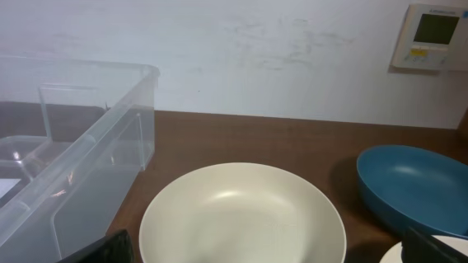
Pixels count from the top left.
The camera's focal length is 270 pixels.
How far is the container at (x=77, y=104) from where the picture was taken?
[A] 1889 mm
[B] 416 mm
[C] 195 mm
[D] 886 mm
[B]
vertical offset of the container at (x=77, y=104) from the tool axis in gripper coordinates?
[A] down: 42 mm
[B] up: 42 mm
[A]
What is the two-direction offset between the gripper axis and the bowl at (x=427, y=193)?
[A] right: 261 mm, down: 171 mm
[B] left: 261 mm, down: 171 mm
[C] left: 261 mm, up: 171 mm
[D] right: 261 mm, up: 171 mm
[A]
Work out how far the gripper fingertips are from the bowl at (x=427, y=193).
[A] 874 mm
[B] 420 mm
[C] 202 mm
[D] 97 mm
[B]
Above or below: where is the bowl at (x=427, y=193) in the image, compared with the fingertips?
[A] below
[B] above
[B]
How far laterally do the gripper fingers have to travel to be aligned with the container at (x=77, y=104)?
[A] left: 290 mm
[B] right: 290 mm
[A]
